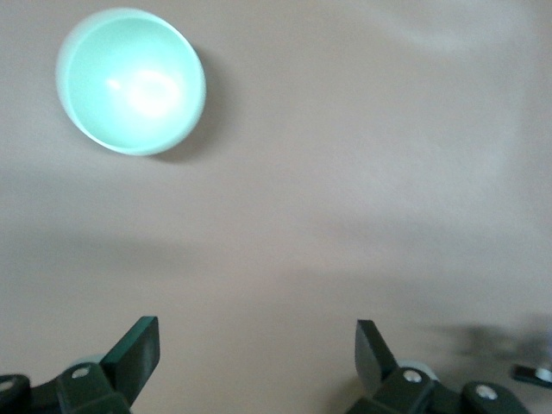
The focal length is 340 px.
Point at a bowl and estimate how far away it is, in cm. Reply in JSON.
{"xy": [131, 77], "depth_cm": 36.4}
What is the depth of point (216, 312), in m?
0.404
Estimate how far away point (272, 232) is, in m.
0.400
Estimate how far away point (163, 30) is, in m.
0.326
